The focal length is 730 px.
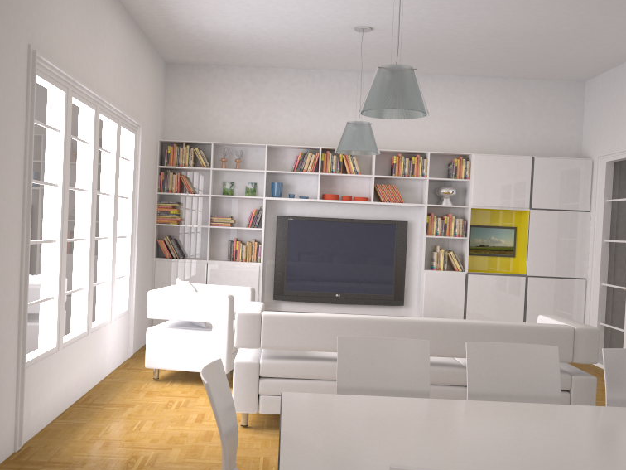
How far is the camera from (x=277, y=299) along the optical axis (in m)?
9.29

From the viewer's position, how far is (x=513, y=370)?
3.79m

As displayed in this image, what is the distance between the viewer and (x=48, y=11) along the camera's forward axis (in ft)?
15.8

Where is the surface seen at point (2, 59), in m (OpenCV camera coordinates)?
(-1.74, -0.99, 4.08)

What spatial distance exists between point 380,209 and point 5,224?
5.84 meters

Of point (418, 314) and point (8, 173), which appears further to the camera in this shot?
point (418, 314)

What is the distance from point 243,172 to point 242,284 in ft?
4.70

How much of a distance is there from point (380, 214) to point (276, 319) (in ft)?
14.4

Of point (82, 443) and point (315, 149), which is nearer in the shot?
point (82, 443)

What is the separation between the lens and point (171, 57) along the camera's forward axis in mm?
9045

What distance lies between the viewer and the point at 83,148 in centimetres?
591

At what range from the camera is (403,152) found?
930 centimetres

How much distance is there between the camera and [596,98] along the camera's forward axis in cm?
920

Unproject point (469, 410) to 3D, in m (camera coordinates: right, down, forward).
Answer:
(0.67, 0.76, 3.18)

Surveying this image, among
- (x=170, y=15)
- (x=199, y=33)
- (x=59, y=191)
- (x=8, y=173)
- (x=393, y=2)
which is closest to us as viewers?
(x=8, y=173)

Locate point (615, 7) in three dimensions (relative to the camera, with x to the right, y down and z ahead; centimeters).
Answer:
(261, -197, 649)

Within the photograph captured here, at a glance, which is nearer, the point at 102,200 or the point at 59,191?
the point at 59,191

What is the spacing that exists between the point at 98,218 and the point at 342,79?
4160 mm

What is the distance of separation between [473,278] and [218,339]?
3.85 m

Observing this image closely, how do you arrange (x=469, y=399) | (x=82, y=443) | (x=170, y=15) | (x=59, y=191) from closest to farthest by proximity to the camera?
(x=469, y=399)
(x=82, y=443)
(x=59, y=191)
(x=170, y=15)

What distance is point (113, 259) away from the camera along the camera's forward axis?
6.91 metres

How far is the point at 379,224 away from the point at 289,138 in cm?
160

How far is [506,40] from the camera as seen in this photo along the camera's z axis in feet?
25.2
